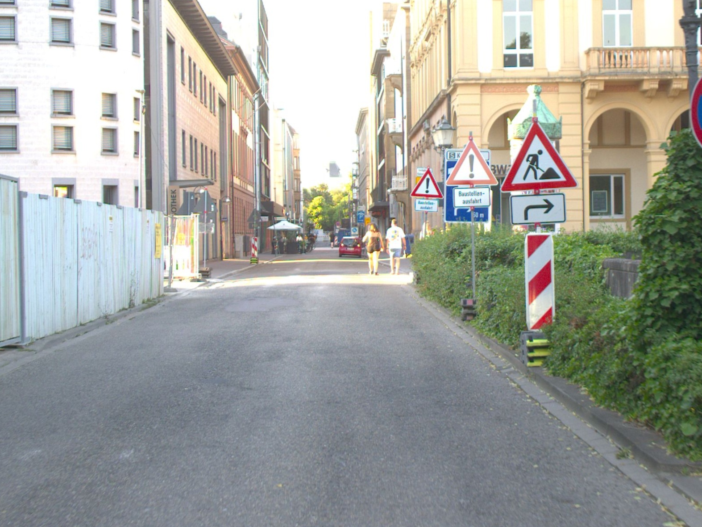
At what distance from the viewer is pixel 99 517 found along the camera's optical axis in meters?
8.21

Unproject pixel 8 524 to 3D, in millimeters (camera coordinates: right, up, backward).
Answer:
(-1801, -1364, -8020)

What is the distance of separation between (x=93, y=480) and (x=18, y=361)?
899 centimetres

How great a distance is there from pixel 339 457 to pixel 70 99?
42998mm

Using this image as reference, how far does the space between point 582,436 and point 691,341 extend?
4.25 feet

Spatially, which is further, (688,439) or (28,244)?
(28,244)

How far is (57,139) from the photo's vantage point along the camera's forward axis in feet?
168

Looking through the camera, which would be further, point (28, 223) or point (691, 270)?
point (28, 223)

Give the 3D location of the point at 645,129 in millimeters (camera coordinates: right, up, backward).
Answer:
(12219, 5515, -63493)

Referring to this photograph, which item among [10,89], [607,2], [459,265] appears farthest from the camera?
[607,2]

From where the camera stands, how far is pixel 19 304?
767 inches

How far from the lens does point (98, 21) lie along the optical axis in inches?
2056

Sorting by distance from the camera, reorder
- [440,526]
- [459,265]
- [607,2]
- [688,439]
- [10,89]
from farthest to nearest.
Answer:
[607,2]
[10,89]
[459,265]
[688,439]
[440,526]

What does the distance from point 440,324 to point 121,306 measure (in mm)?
6273

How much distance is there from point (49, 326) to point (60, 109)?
103ft

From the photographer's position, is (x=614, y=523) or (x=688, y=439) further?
(x=688, y=439)

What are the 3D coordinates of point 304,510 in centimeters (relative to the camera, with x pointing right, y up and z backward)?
(-25, -132, -826)

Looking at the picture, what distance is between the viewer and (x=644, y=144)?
63.6m

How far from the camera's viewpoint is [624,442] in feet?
36.2

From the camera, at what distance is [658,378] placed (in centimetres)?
1123

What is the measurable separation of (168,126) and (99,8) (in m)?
7.88

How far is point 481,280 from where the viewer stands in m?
25.0

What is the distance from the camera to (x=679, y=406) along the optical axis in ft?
33.9
